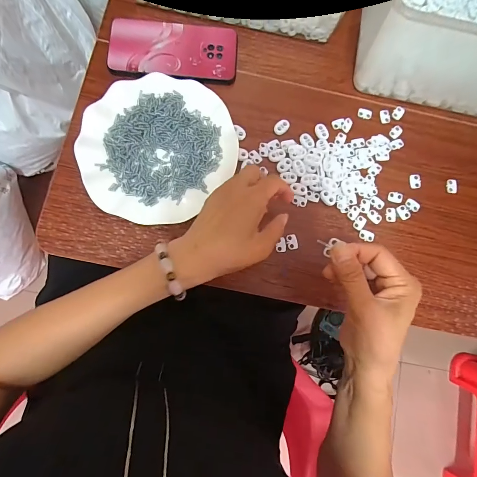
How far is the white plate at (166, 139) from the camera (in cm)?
37.8
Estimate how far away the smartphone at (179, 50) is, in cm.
40.9
